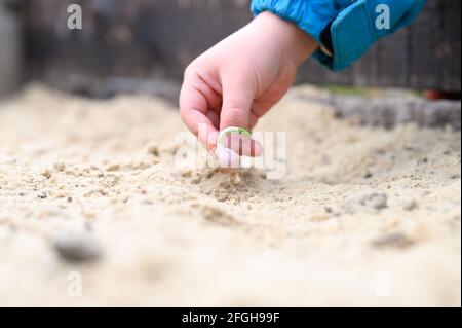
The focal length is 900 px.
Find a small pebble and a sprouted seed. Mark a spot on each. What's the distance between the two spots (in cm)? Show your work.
Small pebble: at (77, 248), depth ≈ 39.2 cm
Sprouted seed: at (227, 152), depth ≈ 50.7 cm
Gap in the image plane ≈ 7.8 cm
Depth gap = 50.7 - 39.2 = 11.5 cm
Distance = sqrt(gap in the image plane^2 + depth gap^2) = sqrt(7.8^2 + 11.5^2) = 13.9 cm
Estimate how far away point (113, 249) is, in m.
0.396
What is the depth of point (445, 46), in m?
0.684
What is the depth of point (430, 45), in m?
0.698
